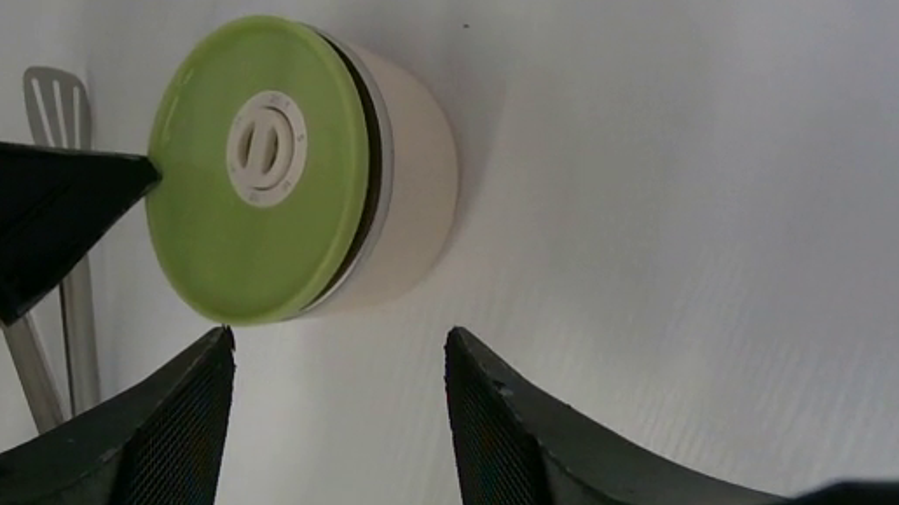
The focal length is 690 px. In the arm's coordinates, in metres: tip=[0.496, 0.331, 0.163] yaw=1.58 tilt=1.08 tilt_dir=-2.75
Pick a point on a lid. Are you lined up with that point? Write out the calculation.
Lid: pixel (260, 133)
Where the gripper would land if lowered straight down: (546, 323)
Offset right in the picture: about -0.088 m
Offset up in the picture: about 0.073 m
Picture right, in the arm's axes = (cos(yaw), sin(yaw)) = (cos(1.58), sin(1.58)) = (-0.009, 1.000)
Picture up, in the arm's axes = (-sin(yaw), cos(yaw)) = (-1.000, -0.009)
Move = offset right * picture right + offset up * picture up = -0.088 * (-0.009, 1.000) + 0.073 * (-1.000, -0.009) = (-0.072, -0.089) m
Target = tip + move = (0.496, 0.331) + (-0.072, -0.089) = (0.424, 0.242) m
Distance to move = sqrt((-0.072)^2 + (-0.089)^2) = 0.114 m
Lined up (within 0.02 m)? 0.114 >= 0.02, so no
